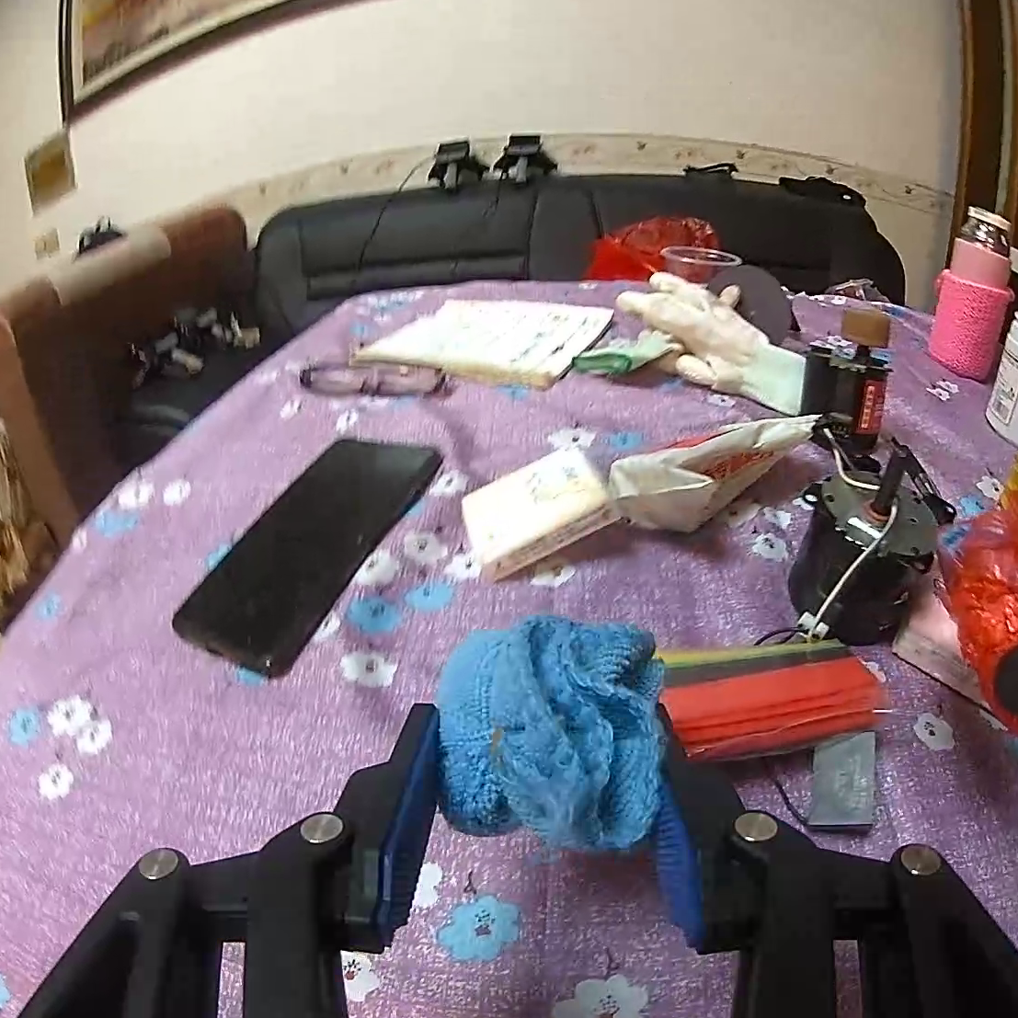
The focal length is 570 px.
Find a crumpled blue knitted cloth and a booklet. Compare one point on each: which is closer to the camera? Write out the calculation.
Crumpled blue knitted cloth: at (555, 726), depth ≈ 9.4 cm
Booklet: at (486, 339), depth ≈ 48.6 cm
Depths: 9.4 < 48.6
Closer to the camera: crumpled blue knitted cloth
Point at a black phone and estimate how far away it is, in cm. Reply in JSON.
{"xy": [312, 551], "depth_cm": 26.4}
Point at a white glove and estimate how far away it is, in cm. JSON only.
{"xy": [716, 335], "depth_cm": 39.6}
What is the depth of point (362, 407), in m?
0.39
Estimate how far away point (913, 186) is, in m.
1.22
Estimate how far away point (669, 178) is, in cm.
126.0
